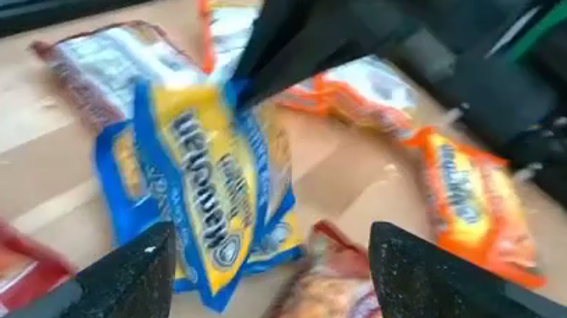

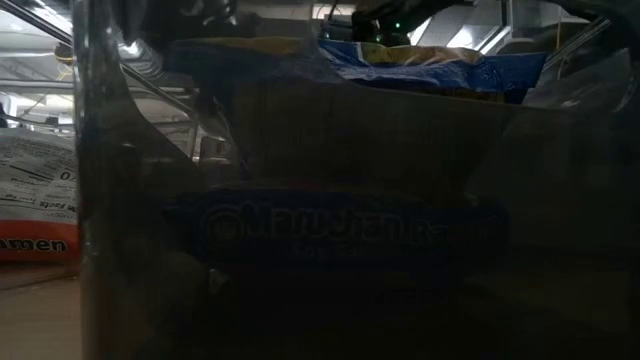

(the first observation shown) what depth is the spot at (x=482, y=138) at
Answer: 59.6 centimetres
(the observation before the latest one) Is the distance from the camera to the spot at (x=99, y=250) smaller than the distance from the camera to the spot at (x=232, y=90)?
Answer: Nope
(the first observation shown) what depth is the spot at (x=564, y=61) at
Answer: 51.1 centimetres
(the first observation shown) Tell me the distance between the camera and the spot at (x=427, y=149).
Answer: 47.3 centimetres
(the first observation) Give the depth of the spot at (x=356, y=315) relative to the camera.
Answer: 29.5 centimetres
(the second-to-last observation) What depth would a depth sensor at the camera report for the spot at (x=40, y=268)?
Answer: 21.9 centimetres
